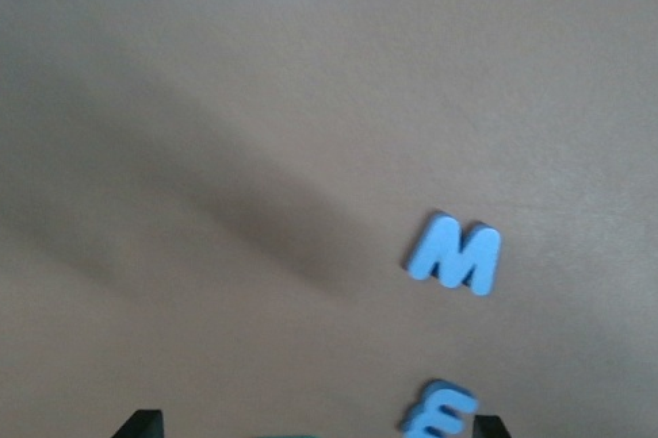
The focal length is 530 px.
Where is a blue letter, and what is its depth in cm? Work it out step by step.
Position in the image: (458, 262)
Opposite edges: (417, 243), (496, 263)
Span in the image = sqrt((496 - 417)**2 + (263 - 243)**2) = 81 px
Physical span ~ 3.7 cm
Distance = focal length * physical span / span in the image = 530 * 3.7 / 81 = 24.2 cm
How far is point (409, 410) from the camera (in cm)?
26.2
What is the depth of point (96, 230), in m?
0.228
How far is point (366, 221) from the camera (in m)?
0.232
